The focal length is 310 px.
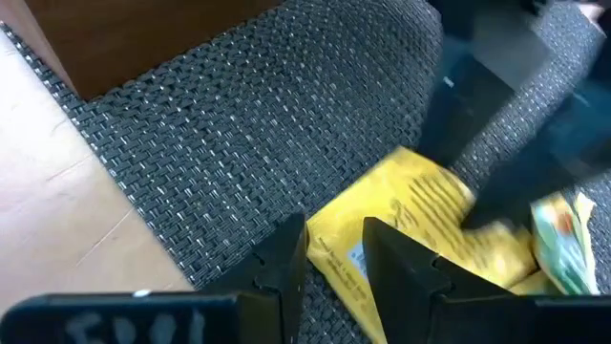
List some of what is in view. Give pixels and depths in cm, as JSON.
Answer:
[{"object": "yellow square tea sachet", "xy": [420, 203], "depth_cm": 11.6}]

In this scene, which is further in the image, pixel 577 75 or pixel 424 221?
pixel 577 75

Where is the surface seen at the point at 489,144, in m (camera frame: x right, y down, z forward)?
(0.086, -0.014, 0.146)

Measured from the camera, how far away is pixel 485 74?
0.11m

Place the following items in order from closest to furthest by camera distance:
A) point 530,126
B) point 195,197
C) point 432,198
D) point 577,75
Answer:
point 195,197
point 432,198
point 530,126
point 577,75

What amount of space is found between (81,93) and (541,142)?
0.14 metres

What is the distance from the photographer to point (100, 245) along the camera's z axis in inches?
3.30

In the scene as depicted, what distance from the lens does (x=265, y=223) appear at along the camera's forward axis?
0.329 ft

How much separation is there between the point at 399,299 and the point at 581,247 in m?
0.10

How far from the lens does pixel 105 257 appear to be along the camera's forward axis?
83 millimetres

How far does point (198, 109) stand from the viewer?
10.5 centimetres

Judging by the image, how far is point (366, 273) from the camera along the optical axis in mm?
103

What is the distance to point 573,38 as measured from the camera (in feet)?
0.67

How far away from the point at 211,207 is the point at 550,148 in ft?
0.34

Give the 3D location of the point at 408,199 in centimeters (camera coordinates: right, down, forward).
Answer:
(3.7, 0.9, 11.6)

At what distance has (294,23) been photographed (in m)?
0.13

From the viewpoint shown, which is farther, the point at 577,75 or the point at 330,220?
the point at 577,75
